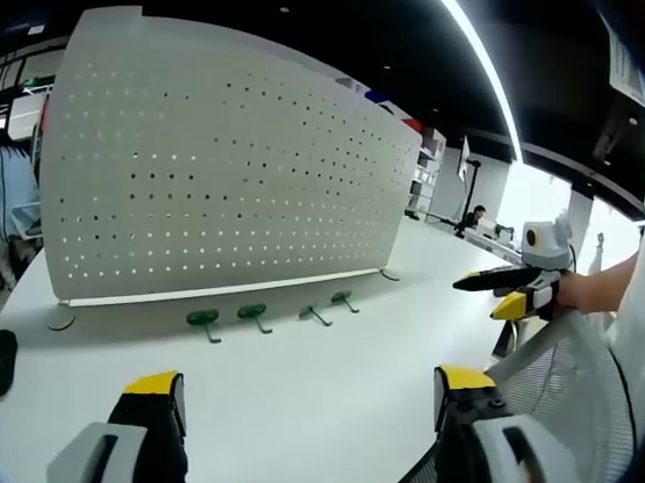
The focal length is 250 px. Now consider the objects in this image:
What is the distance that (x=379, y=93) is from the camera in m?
3.50

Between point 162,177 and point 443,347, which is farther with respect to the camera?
point 443,347

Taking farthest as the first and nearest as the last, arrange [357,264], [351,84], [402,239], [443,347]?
1. [351,84]
2. [402,239]
3. [357,264]
4. [443,347]

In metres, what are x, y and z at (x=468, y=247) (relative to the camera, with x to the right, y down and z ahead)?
(1.027, 0.027, 1.505)

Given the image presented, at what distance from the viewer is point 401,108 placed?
3942mm

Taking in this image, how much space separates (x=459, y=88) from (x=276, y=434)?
13.646 feet

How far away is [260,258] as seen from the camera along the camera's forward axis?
0.39 meters

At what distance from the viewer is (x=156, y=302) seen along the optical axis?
289 millimetres

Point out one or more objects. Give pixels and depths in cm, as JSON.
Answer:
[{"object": "broad white worktop", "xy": [281, 382], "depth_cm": 23.1}]

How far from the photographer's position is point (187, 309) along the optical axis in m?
0.30

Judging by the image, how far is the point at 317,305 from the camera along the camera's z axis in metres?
0.40

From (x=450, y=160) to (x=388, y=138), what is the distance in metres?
5.42

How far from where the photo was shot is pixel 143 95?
193 mm

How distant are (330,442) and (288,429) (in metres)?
0.04

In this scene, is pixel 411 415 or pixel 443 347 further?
pixel 443 347

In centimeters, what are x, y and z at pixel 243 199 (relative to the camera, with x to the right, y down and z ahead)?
(-11.2, -6.2, 33.6)

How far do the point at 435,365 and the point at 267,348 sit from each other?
9.71 inches

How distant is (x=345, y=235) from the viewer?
500 millimetres
